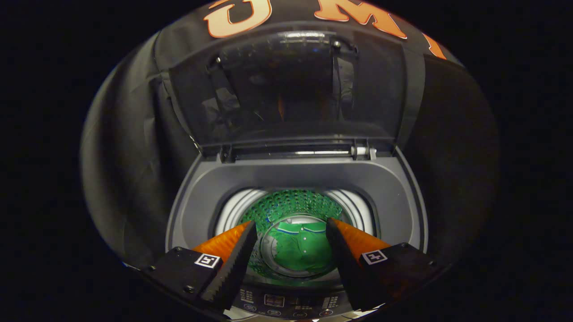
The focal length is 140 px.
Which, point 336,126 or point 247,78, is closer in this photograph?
point 247,78

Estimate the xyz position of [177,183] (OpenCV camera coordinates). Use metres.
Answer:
(-0.585, 0.118, 0.568)

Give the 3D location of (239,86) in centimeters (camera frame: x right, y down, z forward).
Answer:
(-7.7, -13.3, 18.0)

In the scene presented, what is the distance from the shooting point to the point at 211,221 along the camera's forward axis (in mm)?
237

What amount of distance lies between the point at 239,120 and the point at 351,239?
0.804 feet

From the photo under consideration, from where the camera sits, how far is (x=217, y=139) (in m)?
0.25

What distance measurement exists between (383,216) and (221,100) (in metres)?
0.35

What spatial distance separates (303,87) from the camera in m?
0.18

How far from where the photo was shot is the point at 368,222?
21.6cm

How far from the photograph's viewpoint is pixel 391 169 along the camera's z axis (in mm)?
198

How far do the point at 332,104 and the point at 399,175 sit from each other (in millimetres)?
168

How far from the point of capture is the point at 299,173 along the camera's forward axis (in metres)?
0.26

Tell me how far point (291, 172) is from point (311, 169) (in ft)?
0.12

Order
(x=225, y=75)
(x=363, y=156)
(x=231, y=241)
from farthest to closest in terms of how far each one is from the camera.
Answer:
1. (x=363, y=156)
2. (x=225, y=75)
3. (x=231, y=241)

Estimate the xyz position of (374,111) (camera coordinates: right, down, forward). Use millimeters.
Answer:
(135, -96, 190)

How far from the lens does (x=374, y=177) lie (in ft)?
0.74

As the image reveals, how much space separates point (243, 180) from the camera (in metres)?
0.28

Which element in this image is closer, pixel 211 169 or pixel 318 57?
pixel 318 57

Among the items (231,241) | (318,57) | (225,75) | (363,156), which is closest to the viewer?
(231,241)

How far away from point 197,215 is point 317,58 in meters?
0.35

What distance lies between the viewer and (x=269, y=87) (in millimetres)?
181

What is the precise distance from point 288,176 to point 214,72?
9.92 inches

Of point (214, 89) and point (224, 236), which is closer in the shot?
point (224, 236)
